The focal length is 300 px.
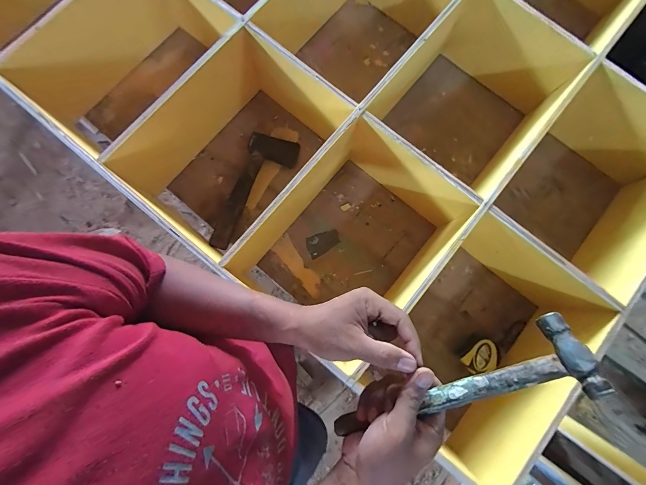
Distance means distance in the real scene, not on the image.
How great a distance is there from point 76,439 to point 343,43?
93.0 cm

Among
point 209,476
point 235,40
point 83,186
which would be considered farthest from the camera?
point 83,186

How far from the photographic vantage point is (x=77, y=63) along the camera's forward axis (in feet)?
2.29

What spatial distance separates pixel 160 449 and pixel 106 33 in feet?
3.01

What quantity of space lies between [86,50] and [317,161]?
0.64m

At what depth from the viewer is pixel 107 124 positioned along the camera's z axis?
2.591 ft

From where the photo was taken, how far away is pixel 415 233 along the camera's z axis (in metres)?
0.74

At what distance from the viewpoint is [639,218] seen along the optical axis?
25.43 inches

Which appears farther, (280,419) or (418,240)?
(418,240)

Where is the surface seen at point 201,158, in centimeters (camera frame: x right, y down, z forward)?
(-31.0, -21.3, 76.6)

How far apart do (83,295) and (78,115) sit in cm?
80.7

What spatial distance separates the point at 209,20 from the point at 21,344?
0.96m

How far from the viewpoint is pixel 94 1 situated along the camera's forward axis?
64.9cm

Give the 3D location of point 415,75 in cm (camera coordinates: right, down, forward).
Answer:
(23.2, -41.9, 75.4)

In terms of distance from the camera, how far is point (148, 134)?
0.60m

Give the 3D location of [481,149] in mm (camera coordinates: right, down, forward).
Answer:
(415, -243, 789)

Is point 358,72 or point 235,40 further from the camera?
point 358,72

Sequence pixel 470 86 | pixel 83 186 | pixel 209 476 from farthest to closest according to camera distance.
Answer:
pixel 83 186 > pixel 470 86 > pixel 209 476

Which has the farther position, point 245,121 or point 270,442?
point 245,121

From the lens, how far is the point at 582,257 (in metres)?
0.73

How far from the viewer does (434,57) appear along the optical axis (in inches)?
31.36

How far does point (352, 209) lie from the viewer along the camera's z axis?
755 millimetres

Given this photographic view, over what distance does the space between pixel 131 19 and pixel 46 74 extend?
0.24 m
